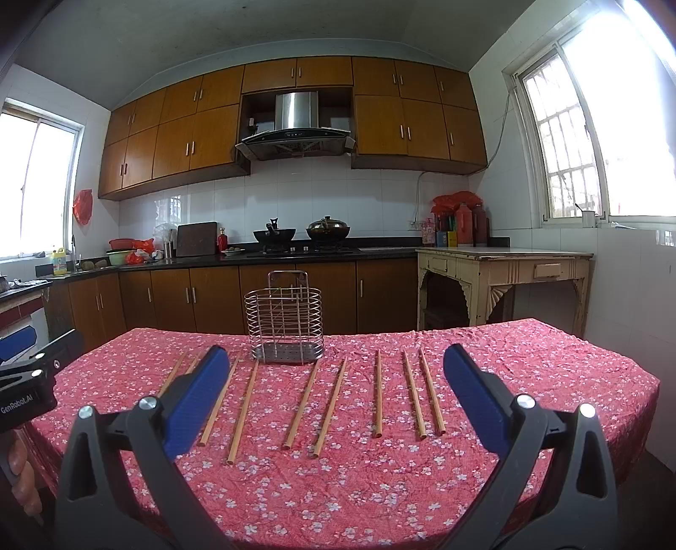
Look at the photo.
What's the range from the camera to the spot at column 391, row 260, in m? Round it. The spot at column 391, row 260 sits 1.6 metres from the camera.
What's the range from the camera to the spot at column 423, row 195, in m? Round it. The spot at column 423, row 195 sits 2.1 metres from the camera.
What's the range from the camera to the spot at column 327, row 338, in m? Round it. The spot at column 327, row 338 sits 0.6 metres from the camera.
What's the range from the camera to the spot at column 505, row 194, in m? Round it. The spot at column 505, row 194 sits 1.6 metres from the camera.
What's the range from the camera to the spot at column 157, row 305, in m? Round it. The spot at column 157, row 305 sits 1.6 metres from the camera.
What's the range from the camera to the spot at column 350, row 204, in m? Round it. The spot at column 350, row 204 sits 2.1 metres from the camera.
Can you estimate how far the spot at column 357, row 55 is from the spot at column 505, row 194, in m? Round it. The real-world distance between the spot at column 505, row 194 and the spot at column 357, row 55 is approximately 1.7 metres.
